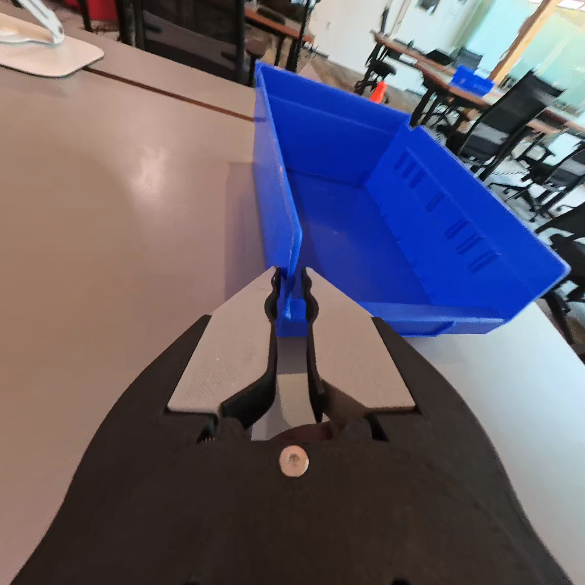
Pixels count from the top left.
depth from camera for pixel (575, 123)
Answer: 2.29 metres.
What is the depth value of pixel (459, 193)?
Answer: 0.26 metres.
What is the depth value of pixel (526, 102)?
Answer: 1.94 metres.
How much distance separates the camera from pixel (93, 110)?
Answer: 0.30 metres.
